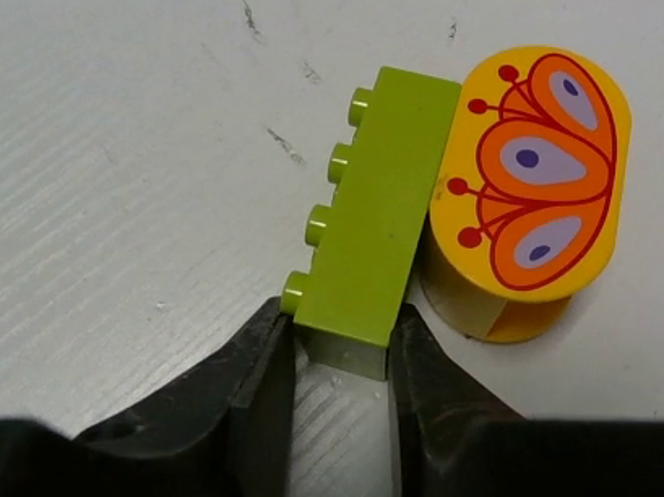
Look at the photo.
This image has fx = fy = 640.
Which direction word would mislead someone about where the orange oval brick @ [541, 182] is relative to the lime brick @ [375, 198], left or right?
left
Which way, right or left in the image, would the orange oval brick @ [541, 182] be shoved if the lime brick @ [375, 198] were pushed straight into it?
right
